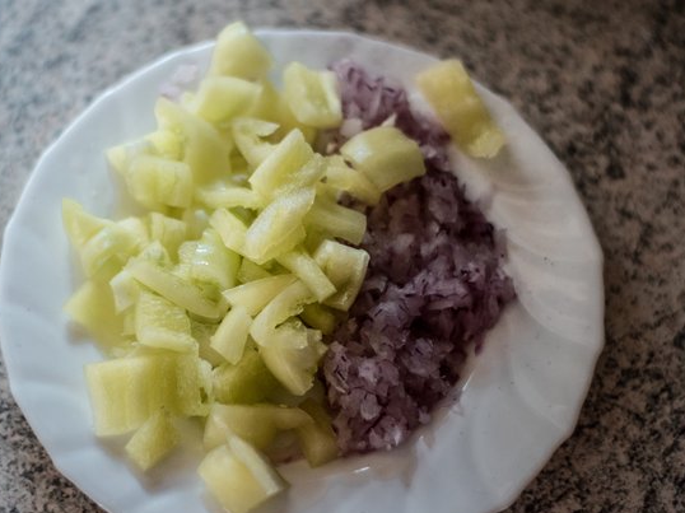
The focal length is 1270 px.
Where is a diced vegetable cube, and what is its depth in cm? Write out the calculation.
Location: (251, 423)
Edge pixels: (205, 428), (311, 418)
Apparent span = sqrt((311 - 205)^2 + (428 - 418)^2) = 106 px
True span: about 3.4 cm
Depth = focal length * true span / apparent span = 1270 * 3.4 / 106 = 40.7 cm
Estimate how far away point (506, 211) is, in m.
0.446
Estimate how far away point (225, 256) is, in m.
0.425
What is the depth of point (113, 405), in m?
0.407
